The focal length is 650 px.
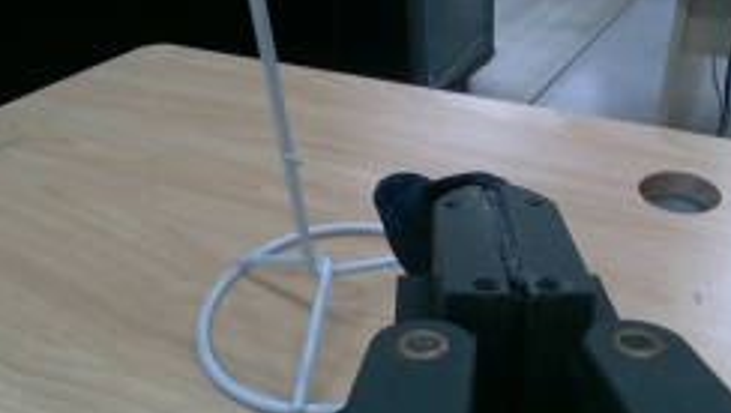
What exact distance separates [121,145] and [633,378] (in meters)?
0.501

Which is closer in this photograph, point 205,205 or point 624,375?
point 624,375

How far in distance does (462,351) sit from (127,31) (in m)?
1.355

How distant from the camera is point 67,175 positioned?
1.575 feet

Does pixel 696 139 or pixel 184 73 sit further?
pixel 184 73

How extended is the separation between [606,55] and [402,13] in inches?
40.53

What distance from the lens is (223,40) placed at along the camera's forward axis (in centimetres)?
142.7

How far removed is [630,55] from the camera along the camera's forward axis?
2.186 m

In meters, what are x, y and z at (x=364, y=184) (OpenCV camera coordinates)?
(0.000, -0.015, 0.430)

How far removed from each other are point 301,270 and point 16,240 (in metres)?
0.183

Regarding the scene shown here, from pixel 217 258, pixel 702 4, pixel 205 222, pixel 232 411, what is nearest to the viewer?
pixel 232 411

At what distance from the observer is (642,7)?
2.598 metres

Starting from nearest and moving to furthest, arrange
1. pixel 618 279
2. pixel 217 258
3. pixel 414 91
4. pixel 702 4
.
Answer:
pixel 618 279 < pixel 217 258 < pixel 414 91 < pixel 702 4

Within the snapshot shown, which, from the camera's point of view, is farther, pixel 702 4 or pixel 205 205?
pixel 702 4

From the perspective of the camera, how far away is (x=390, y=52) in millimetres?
1548

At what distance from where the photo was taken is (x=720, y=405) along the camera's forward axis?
0.193 ft

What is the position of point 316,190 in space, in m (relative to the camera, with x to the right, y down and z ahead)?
(-0.031, -0.011, 0.431)

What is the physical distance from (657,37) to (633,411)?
101.01 inches

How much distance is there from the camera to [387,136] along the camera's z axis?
19.06 inches

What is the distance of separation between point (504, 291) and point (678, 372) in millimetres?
23

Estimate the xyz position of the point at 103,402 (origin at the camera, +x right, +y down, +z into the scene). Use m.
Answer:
(-0.114, 0.087, 0.300)

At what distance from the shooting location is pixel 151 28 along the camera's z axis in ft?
4.395

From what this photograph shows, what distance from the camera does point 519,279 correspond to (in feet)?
0.270
